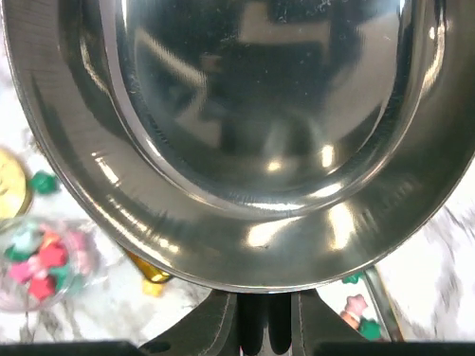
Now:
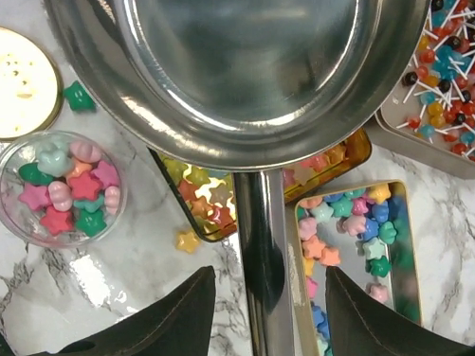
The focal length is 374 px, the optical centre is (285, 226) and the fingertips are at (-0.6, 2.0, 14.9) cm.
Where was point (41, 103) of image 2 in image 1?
[14, 196]
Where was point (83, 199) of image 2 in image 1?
[54, 266]
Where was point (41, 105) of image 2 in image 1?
[14, 197]
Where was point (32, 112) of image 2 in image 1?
[8, 204]
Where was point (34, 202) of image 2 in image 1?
[20, 276]
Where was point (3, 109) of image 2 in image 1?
out of view
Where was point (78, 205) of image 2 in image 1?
[53, 272]
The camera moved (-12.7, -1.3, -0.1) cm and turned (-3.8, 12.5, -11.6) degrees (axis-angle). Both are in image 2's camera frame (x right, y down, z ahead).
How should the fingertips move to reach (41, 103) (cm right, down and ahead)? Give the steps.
Match in image 1: (14, 196)
Lens distortion: small
Without the rotation = (14, 196) rotated by (3.8, -12.5, 11.6) degrees = (-123, 85)
Parallax in x = -123 − 41 = -164 px
Pixels from centre = -123 − 285 = -408 px
Depth = (focal length × move right − pixels from centre × move ahead) ÷ parallax = (374 × (-12.7) − (-408) × (-0.1)) ÷ (-164) = (-4749.8 − 40.8) ÷ (-164) = -4790.6 ÷ (-164) = 29.2 cm
Right of the camera ≈ -19.4 cm
Down from the camera ≈ -9.8 cm
From the fingertips = (right, down, depth) − fingertips = (-19.4, -9.8, 29.2) − (-0.6, 2.0, 14.9) = (-18.8, -11.8, 14.3) cm
Between the fingers? no
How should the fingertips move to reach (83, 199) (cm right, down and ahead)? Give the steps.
Match in image 1: (54, 266)
Lens distortion: small
Without the rotation = (54, 266) rotated by (3.8, -12.5, 11.6) degrees = (-80, 181)
Parallax in x = -80 − 83 = -163 px
Pixels from centre = -80 − 285 = -365 px
Depth = (focal length × move right − pixels from centre × move ahead) ÷ parallax = (374 × (-12.7) − (-365) × (-0.1)) ÷ (-163) = (-4749.8 − 36.5) ÷ (-163) = -4786.3 ÷ (-163) = 29.4 cm
Right of the camera = (x − centre x) × depth ÷ focal length = (83 − 285) × 29.4 ÷ 374 = -15.9 cm
Down from the camera = (y − centre y) × depth ÷ focal length = (199 − 226) × 29.4 ÷ 374 = -2.1 cm
From the fingertips = (right, down, depth) − fingertips = (-15.9, -2.1, 29.4) − (-0.6, 2.0, 14.9) = (-15.3, -4.1, 14.5) cm
Between the fingers? no
